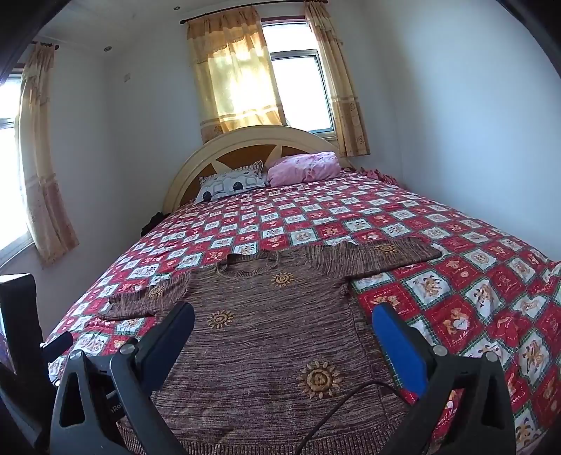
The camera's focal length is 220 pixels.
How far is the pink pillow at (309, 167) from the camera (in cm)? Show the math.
Physical size: about 54.9 cm
Edge pixels: (267, 173), (339, 163)
Size in pixels = sqrt((339 - 267)^2 + (173 - 163)^2) = 73 px
Depth = focal length * physical size / size in pixels = 220 * 54.9 / 73 = 165.5 cm
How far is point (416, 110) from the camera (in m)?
1.42
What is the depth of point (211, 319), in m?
0.39
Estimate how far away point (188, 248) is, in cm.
76.9
